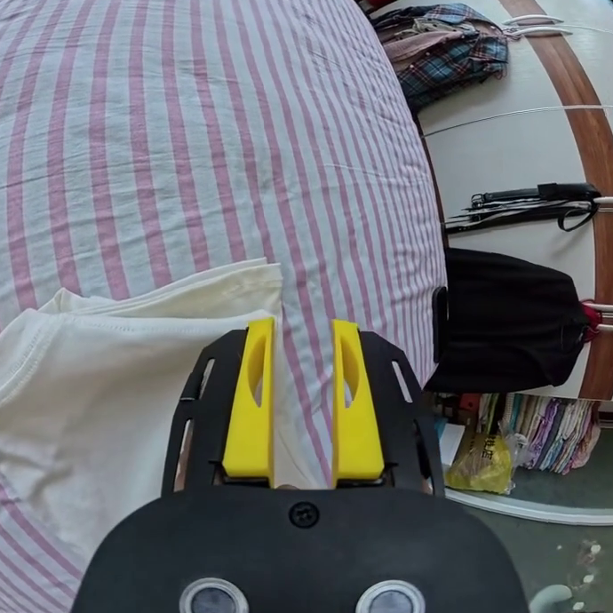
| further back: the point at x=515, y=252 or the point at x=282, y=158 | The point at x=515, y=252. |
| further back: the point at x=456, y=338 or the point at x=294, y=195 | The point at x=456, y=338. |
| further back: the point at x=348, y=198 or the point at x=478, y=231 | The point at x=478, y=231. |
